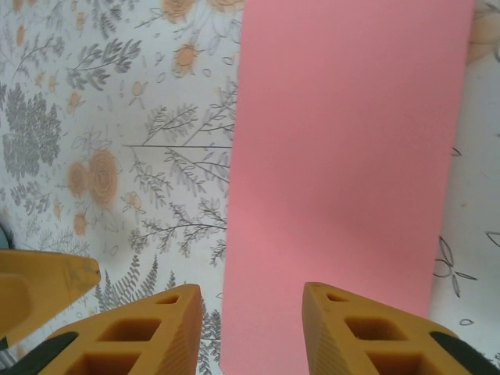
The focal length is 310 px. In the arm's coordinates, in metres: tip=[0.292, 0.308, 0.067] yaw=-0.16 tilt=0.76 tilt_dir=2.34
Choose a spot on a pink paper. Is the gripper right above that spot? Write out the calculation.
Pink paper: pixel (351, 83)
Where the gripper would land: (325, 260)
Offset right in the image ≈ 0.011 m
Offset up in the image ≈ 0.075 m
Image right, in the arm's axes = (cos(yaw), sin(yaw)) = (cos(-0.16), sin(-0.16)) = (0.987, -0.159)
Image up, in the arm's axes = (-sin(yaw), cos(yaw)) = (0.159, 0.987)
Move = offset right × image right + offset up × image up = 0.011 × (0.987, -0.159) + 0.075 × (0.159, 0.987) = (0.023, 0.072) m
New position = tip + move = (0.292, 0.308) + (0.023, 0.072) = (0.315, 0.380) m
Length of the move = √(0.023² + 0.072²) = 0.076 m
Lined up (within 0.02 m)? 0.076 ≥ 0.02, so no
